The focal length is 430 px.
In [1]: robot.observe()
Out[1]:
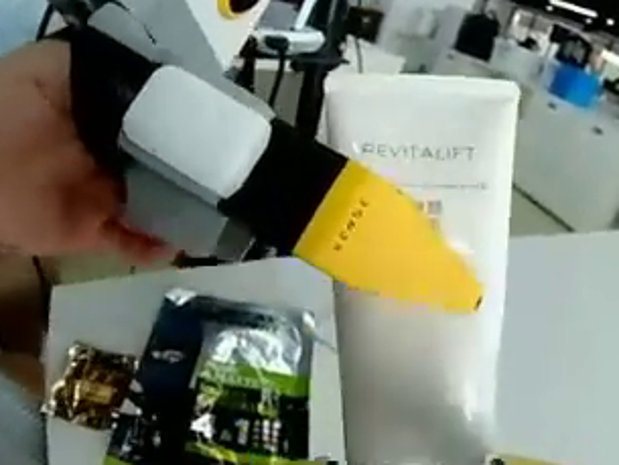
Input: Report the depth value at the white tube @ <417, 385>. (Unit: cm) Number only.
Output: 9.8
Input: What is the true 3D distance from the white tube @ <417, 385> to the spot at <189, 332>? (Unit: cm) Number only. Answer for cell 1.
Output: 22.8
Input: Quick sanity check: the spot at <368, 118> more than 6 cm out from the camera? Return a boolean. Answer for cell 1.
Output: true
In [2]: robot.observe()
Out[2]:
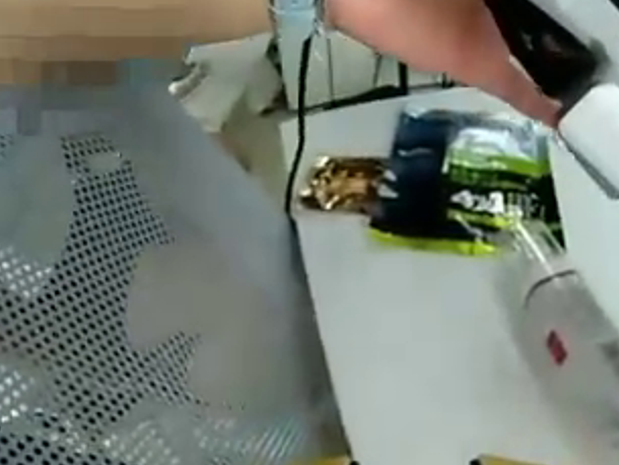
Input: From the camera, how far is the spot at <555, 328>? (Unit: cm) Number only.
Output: 17.4
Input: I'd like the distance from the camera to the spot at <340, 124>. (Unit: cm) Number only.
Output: 35.2
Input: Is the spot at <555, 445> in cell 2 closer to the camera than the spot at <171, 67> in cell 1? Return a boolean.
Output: false
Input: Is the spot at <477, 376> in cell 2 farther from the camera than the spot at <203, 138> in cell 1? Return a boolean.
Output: true
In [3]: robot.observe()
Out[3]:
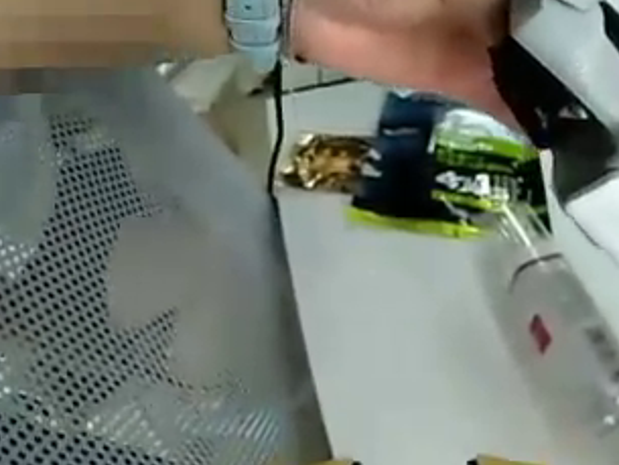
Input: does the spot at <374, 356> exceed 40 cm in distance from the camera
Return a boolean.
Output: false
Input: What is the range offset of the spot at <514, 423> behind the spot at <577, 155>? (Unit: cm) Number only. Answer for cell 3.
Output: 7.4
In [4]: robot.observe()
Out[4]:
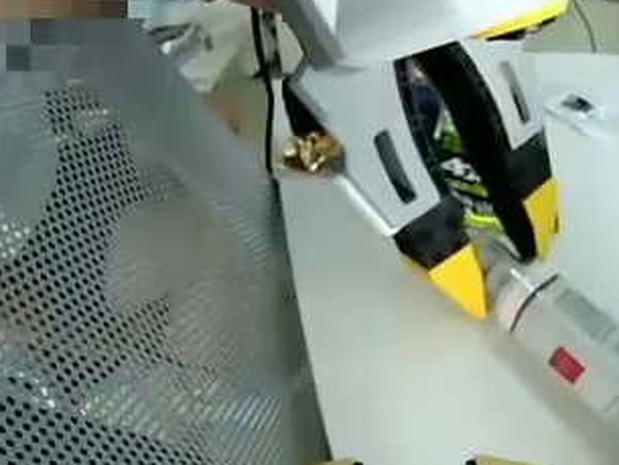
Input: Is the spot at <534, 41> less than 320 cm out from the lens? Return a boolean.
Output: true
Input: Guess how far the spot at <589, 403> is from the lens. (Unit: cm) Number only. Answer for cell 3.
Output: 14.8
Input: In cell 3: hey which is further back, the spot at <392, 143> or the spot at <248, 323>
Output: spot at <392, 143>
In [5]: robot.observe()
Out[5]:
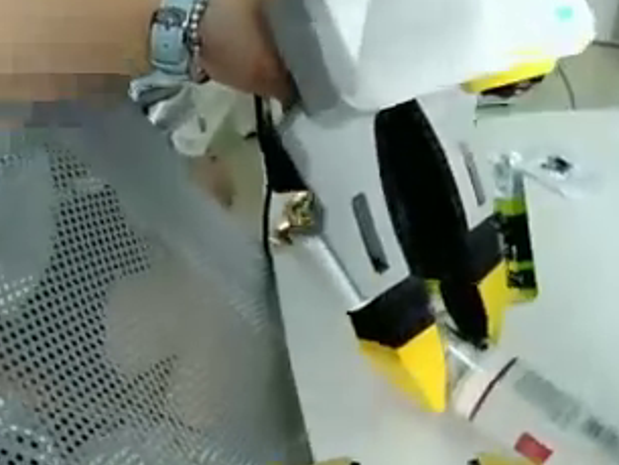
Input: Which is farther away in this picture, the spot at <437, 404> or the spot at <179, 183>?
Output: spot at <179, 183>
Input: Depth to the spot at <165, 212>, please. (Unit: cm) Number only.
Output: 22.2
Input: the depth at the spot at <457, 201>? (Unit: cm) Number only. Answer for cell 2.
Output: 25.6
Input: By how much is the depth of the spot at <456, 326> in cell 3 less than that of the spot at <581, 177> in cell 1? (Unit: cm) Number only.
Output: 203.4
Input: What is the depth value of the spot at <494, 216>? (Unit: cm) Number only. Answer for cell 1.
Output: 9.8
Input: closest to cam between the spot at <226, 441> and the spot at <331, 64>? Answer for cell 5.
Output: spot at <331, 64>
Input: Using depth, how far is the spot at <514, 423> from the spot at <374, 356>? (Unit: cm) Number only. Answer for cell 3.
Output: 7.0
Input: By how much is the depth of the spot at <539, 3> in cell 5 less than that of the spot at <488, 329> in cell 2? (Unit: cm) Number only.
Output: 11.5
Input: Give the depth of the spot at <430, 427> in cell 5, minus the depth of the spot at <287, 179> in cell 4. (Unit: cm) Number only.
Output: -8.7
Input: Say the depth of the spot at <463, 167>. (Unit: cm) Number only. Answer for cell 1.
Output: 9.7
